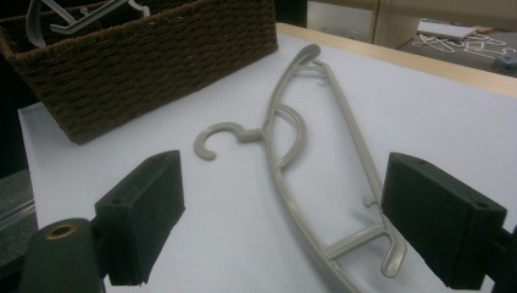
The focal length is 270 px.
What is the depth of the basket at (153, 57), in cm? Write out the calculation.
Physical size ≈ 34.6 cm
Opposite edges: (28, 86), (266, 55)
Size in the image = √((266 − 28)² + (86 − 55)²) = 240 px
Depth = focal length × physical size ÷ size in the image = 270 × 34.6 ÷ 240 = 38.9 cm
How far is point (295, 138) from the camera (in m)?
0.312
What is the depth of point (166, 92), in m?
0.396
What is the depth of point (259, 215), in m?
0.239
